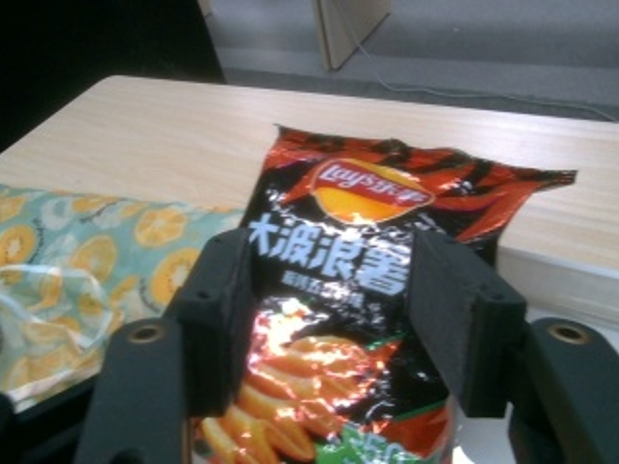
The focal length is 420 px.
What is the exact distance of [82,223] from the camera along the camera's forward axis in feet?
1.23

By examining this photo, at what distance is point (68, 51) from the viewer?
1245mm

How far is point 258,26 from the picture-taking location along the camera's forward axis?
93.20 inches

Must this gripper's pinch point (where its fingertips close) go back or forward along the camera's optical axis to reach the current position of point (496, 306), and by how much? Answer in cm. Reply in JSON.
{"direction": "back", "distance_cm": 4.1}

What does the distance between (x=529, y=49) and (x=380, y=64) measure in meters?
0.57

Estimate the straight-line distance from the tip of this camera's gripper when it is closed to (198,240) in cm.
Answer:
23.7

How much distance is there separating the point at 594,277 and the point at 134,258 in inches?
12.28

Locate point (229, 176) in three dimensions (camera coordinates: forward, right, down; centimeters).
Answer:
(40.6, -7.8, -5.4)

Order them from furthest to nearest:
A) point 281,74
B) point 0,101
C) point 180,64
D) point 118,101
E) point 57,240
point 281,74 > point 180,64 > point 0,101 > point 118,101 > point 57,240

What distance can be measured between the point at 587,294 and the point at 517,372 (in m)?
0.20

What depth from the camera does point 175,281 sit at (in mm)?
314

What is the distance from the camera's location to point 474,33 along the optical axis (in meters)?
1.82

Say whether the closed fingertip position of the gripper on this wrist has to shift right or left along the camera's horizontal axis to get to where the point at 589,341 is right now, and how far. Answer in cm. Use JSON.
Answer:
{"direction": "right", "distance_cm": 4.0}

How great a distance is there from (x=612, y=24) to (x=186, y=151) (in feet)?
6.32

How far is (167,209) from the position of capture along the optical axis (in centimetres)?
36.0

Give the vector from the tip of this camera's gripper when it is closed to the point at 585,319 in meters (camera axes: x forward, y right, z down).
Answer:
(0.128, 0.150, 0.043)

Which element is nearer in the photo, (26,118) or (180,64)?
(26,118)

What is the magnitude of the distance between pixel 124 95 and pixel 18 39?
82.7 centimetres

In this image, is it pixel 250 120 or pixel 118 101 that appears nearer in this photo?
pixel 250 120

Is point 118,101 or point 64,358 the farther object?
point 118,101

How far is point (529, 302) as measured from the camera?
0.25m

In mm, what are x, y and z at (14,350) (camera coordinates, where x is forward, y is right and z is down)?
(231, -168, 68)

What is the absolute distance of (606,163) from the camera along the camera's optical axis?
325 millimetres

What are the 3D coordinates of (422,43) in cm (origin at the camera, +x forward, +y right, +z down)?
(185.8, 49.4, -82.7)

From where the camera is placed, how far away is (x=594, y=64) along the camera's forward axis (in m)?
1.53

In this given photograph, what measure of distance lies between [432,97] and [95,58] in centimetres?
118.9

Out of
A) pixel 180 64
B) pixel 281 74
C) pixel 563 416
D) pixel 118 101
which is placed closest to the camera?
pixel 563 416
